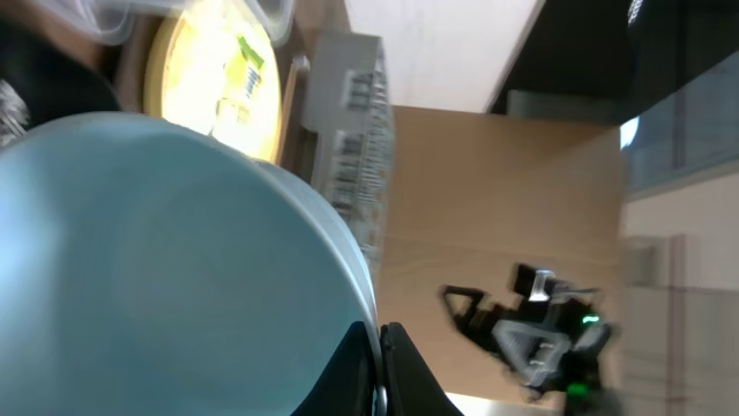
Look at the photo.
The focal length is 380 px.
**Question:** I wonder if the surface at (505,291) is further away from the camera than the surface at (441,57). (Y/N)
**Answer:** Y

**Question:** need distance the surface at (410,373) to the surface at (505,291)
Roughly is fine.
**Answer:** 108 cm

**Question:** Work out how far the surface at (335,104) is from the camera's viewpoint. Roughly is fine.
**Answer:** 56 cm

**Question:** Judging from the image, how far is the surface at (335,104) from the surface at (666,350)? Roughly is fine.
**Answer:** 238 cm

